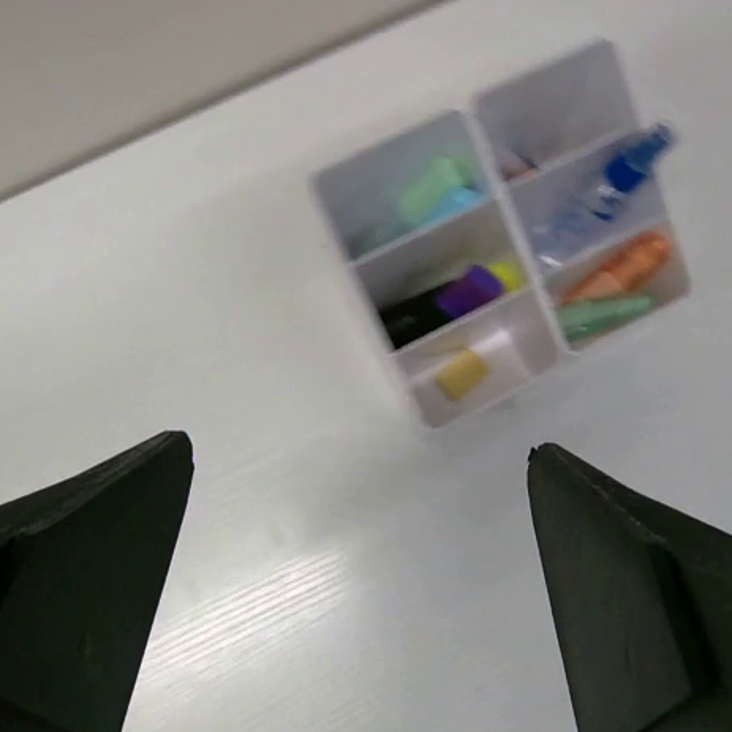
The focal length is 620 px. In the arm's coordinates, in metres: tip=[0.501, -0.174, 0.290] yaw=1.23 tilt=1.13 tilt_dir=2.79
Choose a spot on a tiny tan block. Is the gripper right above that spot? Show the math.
Tiny tan block: at (460, 375)
Going straight down, the gripper lands at: (368, 507)
Gap right in the picture ≈ 0.062 m
Gap up in the picture ≈ 0.090 m
Picture right, in the arm's axes = (cos(yaw), sin(yaw)) = (cos(1.23), sin(1.23)) = (0.334, 0.942)
Picture up, in the arm's axes = (-sin(yaw), cos(yaw)) = (-0.942, 0.334)
Move = gap right × picture right + gap up × picture up = 0.062 × (0.334, 0.942) + 0.090 × (-0.942, 0.334) = (-0.064, 0.088) m
Goal = tip + move = (0.501, -0.174) + (-0.064, 0.088) = (0.437, -0.086) m
Distance to move = √((-0.064)² + 0.088²) = 0.109 m
Lined up (within 0.02 m)? 0.109 ≥ 0.02, so no
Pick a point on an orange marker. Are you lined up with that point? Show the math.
Orange marker: at (639, 260)
Going straight down, the gripper lands at: (368, 507)
Gap right in the picture ≈ 0.168 m
Gap up in the picture ≈ 0.149 m
Picture right, in the arm's axes = (cos(yaw), sin(yaw)) = (cos(1.23), sin(1.23)) = (0.334, 0.942)
Picture up, in the arm's axes = (-sin(yaw), cos(yaw)) = (-0.942, 0.334)
Move = gap right × picture right + gap up × picture up = 0.168 × (0.334, 0.942) + 0.149 × (-0.942, 0.334) = (-0.084, 0.208) m
Goal = tip + move = (0.501, -0.174) + (-0.084, 0.208) = (0.417, 0.034) m
Distance to move = √((-0.084)² + 0.208²) = 0.224 m
Lined up (within 0.02 m)? 0.224 ≥ 0.02, so no
